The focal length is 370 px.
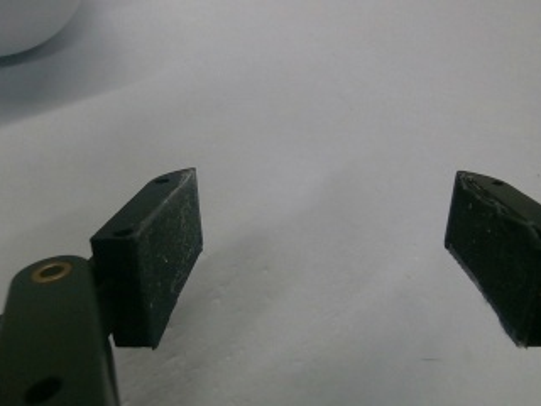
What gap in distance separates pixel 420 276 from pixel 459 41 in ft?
0.54

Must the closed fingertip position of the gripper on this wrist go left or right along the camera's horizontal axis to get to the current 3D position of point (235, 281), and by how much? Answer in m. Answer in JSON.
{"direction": "left", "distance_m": 0.026}

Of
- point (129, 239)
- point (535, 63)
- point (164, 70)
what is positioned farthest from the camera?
point (535, 63)

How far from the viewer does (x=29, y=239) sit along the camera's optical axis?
0.417ft

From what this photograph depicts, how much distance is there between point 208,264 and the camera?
132 millimetres

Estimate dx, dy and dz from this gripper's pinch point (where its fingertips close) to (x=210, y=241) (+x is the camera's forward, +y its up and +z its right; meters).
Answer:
(0.029, -0.018, -0.035)

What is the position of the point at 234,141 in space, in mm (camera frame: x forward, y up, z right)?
(158, 26, -15)

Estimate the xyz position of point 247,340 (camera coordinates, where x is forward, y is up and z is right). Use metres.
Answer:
(0.122, -0.046, -0.007)

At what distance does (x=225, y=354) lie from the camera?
0.12m

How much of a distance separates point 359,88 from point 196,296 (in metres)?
0.13

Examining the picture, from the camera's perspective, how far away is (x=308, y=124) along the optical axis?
0.17 meters

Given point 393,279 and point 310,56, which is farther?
point 310,56

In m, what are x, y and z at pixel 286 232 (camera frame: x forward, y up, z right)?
(0.143, -0.011, 0.006)

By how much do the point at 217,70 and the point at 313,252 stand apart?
0.322 feet

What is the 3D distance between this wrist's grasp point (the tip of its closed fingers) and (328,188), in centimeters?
5.0

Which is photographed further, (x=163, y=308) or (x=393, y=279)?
(x=393, y=279)

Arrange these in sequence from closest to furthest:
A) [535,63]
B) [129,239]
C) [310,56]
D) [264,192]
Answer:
[129,239] < [264,192] < [310,56] < [535,63]

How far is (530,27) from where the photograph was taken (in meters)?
0.24

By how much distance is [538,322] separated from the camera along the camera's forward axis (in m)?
0.07

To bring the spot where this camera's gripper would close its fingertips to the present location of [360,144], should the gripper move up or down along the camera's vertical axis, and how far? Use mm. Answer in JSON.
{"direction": "up", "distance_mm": 23}

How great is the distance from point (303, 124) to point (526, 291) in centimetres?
11.8

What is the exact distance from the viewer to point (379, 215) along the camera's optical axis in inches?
6.02

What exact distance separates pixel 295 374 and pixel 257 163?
82mm

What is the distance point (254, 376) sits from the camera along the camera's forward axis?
118 millimetres

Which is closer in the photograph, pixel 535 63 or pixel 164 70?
pixel 164 70

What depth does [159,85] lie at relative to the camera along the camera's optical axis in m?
0.17

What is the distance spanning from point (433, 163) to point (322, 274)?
8.3 centimetres
